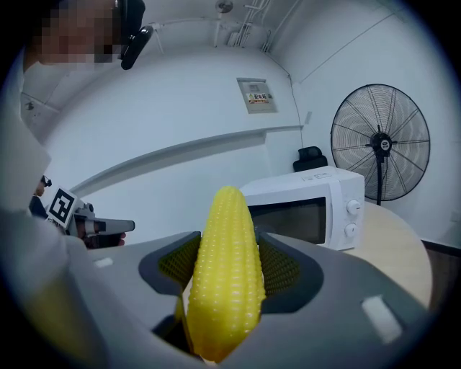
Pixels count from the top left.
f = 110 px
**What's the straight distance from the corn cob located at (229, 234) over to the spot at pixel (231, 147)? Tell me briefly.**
Looks like 1246 mm.

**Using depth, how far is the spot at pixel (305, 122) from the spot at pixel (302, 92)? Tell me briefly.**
Looks like 444 mm.

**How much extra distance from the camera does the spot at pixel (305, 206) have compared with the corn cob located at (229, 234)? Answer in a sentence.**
My estimate is 187 mm.

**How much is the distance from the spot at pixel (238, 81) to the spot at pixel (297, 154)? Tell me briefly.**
About 1245 mm, straight-line.

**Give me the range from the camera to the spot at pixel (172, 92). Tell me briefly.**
Approximately 924 mm.

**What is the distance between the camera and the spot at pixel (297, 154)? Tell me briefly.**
Estimated at 1330 mm.

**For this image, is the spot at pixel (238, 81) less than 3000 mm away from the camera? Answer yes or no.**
yes

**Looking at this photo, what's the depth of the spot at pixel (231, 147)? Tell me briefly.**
Depth: 1253 mm.

